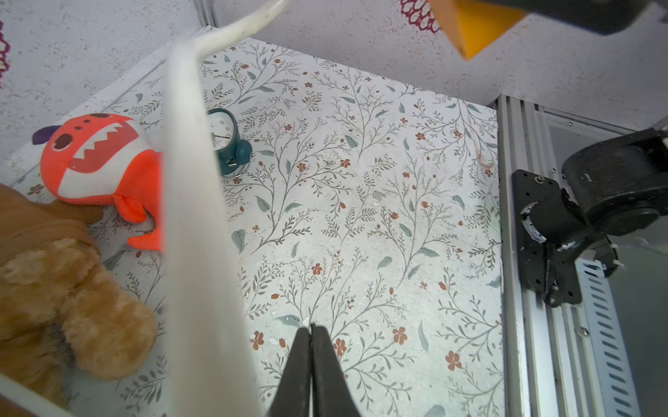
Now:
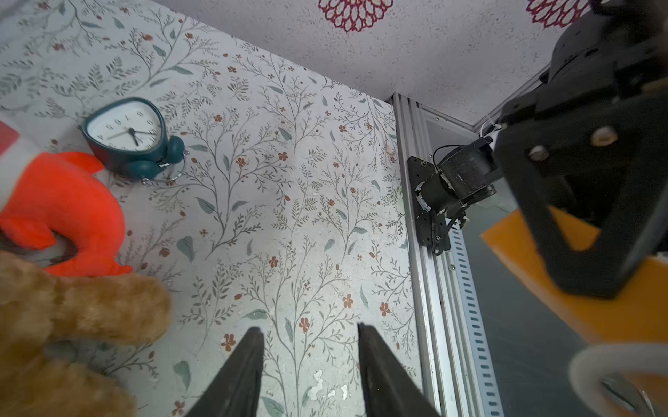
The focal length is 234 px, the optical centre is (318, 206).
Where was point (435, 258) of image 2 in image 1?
[550, 310]
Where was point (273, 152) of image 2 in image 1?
[335, 158]
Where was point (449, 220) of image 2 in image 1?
[582, 261]
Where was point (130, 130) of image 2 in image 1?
[212, 135]
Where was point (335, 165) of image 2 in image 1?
[405, 175]
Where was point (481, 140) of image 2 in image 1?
[649, 132]
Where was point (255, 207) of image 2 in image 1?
[308, 210]
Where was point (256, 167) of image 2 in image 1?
[315, 172]
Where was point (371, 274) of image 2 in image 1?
[437, 310]
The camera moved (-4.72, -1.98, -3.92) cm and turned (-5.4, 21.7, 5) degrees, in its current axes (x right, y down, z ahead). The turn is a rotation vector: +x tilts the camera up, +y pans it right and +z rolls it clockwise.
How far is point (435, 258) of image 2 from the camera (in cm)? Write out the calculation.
Match in image 1: (550, 310)
Lens distortion: small
Corrected for the turn = (550, 310) rotated by (5.4, -21.7, -5) degrees = (419, 252)
Disparity in x = 419 - 435 = -16 px
Pixels from centre = 419 - 318 = 101 px
Depth = (focal length × move right - pixels from centre × move ahead) / disparity = (234 × (-4.72) - 101 × (-3.92)) / (-16) = (-1104.48 - (-395.92)) / (-16) = -708.56 / (-16) = 44.3 cm
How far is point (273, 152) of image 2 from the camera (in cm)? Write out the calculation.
Match in image 1: (335, 158)
Lens distortion: small
Corrected for the turn = (335, 158) rotated by (5.4, -21.7, -5) degrees = (238, 134)
Disparity in x = 238 - 273 = -35 px
Pixels from centre = 238 - 318 = -80 px
Depth = (focal length × move right - pixels from centre × move ahead) / disparity = (234 × (-4.72) - (-80) × (-3.92)) / (-35) = (-1104.48 - 313.6) / (-35) = -1418.08 / (-35) = 40.5 cm
